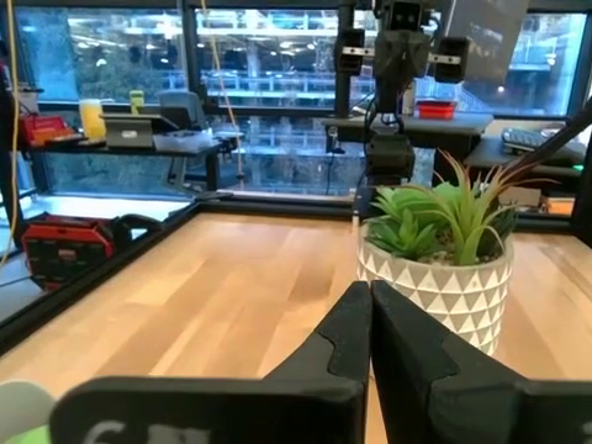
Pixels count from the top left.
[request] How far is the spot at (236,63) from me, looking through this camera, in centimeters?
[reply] Its depth is about 350.9 centimeters.
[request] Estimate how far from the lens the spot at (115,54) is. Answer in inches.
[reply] That's 141.7 inches.
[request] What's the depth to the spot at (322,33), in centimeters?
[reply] Its depth is about 335.4 centimeters.
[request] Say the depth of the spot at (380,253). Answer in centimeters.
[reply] Close to 30.8 centimeters.
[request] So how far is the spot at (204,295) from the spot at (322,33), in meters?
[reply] The distance is about 3.325 meters.
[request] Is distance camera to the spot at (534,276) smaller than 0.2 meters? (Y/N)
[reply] N
